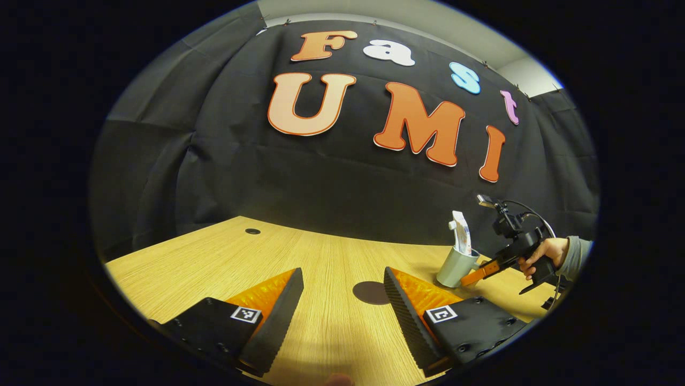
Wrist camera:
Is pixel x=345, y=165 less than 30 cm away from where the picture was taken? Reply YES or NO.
NO
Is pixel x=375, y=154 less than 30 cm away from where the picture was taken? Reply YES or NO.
NO
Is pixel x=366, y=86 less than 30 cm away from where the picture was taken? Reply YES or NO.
NO
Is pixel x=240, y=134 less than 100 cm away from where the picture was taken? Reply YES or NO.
YES
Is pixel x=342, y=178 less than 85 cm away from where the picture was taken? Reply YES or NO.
YES
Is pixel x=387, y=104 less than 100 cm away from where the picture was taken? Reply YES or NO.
YES
